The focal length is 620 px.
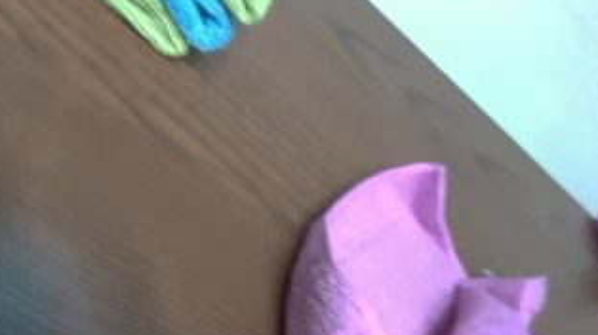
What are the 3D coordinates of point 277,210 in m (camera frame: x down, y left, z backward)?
(0.025, 0.014, -0.352)

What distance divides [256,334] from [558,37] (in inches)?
21.33

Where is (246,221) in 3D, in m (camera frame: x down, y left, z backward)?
(0.029, 0.029, -0.327)

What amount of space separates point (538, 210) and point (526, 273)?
0.12 metres

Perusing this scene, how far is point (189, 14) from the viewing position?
1.064 feet

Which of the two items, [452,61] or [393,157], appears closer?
[393,157]

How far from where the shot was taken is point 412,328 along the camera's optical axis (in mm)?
356

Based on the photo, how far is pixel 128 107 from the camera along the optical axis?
1.004ft

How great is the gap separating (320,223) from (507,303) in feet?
0.45

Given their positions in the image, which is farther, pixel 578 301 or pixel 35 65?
pixel 578 301

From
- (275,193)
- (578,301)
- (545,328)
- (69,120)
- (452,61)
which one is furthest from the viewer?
(452,61)

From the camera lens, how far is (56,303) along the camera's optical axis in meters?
0.22

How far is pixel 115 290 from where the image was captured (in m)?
0.24

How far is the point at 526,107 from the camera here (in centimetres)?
75.5

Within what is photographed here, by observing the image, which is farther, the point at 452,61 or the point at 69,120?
the point at 452,61

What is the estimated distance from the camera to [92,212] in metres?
0.26

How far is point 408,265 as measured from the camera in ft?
1.28

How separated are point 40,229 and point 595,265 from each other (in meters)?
0.66

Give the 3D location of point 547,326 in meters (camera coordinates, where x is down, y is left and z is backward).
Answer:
(0.135, -0.205, -0.545)

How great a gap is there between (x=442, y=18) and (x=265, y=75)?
32.4 centimetres

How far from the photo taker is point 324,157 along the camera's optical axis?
422 mm

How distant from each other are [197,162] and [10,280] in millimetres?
130

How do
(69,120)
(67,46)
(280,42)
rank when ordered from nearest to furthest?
(69,120), (67,46), (280,42)
